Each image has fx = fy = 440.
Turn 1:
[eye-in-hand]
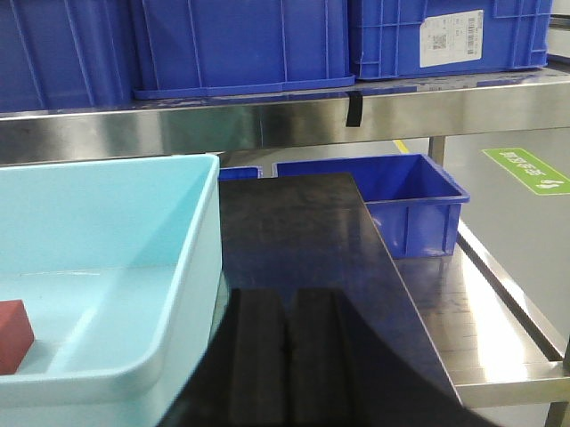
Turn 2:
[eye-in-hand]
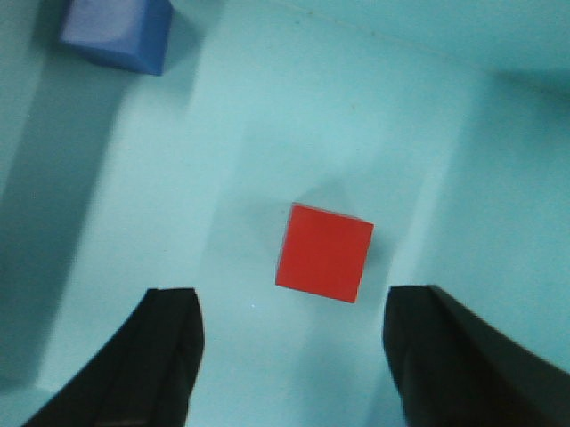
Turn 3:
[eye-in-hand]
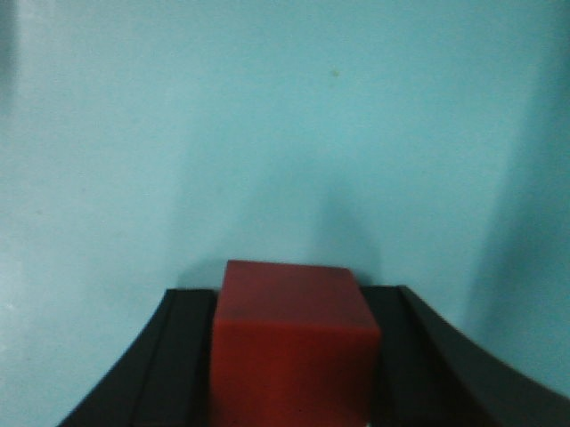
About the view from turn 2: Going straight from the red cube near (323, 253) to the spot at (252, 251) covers 56 millimetres.
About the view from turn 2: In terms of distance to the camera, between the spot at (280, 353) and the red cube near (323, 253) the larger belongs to the spot at (280, 353).
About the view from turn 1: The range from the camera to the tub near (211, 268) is 320 millimetres.
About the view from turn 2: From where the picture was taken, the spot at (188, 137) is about 227 millimetres away.
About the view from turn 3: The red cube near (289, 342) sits 91 millimetres from the camera.
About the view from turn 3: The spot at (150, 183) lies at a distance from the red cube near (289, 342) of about 62 millimetres.
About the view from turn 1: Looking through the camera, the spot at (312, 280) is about 374 millimetres away.
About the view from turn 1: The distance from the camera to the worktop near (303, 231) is 452 millimetres.
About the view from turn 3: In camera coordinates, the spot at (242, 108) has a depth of 124 millimetres.
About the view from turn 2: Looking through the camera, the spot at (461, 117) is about 227 millimetres away.
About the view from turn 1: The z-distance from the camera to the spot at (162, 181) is 370 millimetres.
